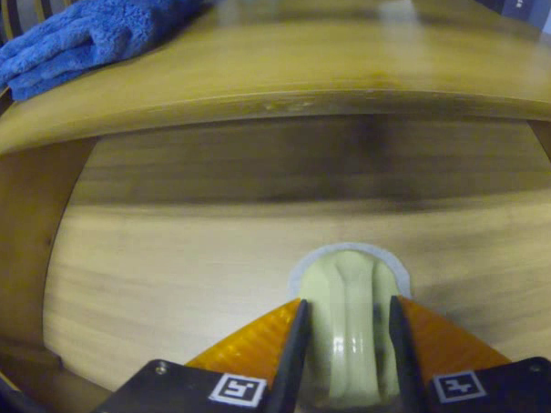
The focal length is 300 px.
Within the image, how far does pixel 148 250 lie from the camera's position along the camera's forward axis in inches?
8.72

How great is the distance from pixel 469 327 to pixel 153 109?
0.229m

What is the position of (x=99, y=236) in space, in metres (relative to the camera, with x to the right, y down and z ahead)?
(-0.163, 0.032, 0.236)

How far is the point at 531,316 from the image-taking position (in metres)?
0.139

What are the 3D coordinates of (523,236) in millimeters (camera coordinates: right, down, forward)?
(191, 32, 175)

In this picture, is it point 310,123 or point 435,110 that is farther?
point 310,123

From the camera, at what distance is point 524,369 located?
50 mm

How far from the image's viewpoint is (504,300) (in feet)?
0.499

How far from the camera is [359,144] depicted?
24.8cm

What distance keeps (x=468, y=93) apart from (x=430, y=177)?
127 millimetres

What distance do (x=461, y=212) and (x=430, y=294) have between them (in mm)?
82

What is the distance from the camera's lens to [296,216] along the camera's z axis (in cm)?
21.9

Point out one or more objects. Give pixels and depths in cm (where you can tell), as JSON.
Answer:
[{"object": "blue towel", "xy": [98, 29]}, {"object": "drawer", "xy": [180, 246], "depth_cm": 22.0}, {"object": "pale knob", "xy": [349, 316], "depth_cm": 13.1}, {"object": "countertop", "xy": [326, 70], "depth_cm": 12.2}]

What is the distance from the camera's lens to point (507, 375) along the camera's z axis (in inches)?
2.02

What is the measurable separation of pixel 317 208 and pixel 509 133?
0.229 metres

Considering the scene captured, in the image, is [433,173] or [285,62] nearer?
[285,62]

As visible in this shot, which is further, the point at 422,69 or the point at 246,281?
the point at 246,281

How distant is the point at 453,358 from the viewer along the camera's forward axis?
75 mm
